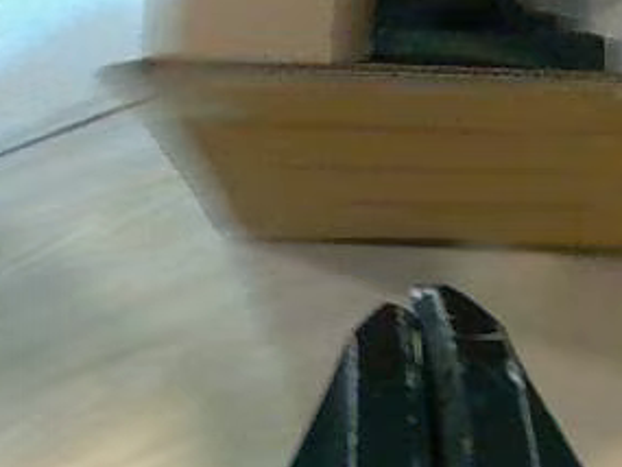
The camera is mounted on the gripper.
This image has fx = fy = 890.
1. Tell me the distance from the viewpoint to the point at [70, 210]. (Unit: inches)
around 28.3in
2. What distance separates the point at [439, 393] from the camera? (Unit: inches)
around 3.2in
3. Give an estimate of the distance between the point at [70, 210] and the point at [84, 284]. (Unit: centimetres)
around 6.1cm
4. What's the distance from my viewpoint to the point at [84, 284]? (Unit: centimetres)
around 70.4cm
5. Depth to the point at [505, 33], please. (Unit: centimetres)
around 49.0cm
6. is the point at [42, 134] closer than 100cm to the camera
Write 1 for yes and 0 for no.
1
